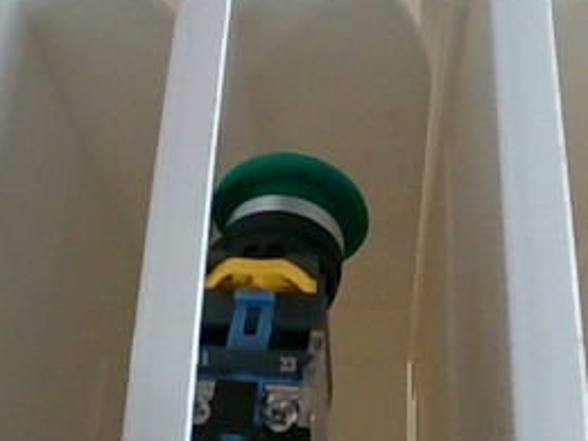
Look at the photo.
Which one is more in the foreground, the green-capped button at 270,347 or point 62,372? green-capped button at 270,347
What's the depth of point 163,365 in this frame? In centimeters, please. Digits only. 15.4
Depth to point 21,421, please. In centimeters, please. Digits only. 25.5
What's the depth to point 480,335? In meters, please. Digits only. 0.178
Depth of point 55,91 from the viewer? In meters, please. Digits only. 0.281
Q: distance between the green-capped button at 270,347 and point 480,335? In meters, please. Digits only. 0.042
